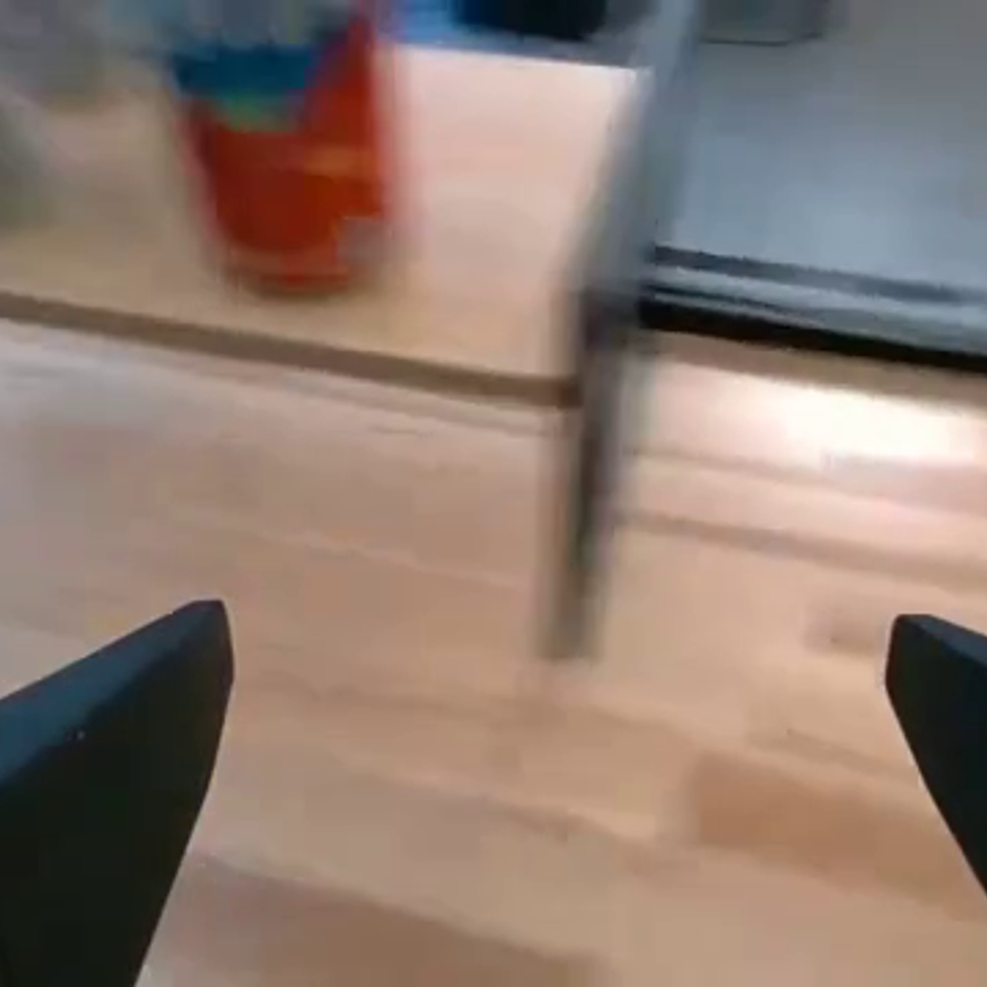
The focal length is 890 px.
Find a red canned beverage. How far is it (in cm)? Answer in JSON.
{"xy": [275, 58], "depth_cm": 21.3}
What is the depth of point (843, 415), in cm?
44.4
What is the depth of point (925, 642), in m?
0.101
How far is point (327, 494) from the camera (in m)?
0.409
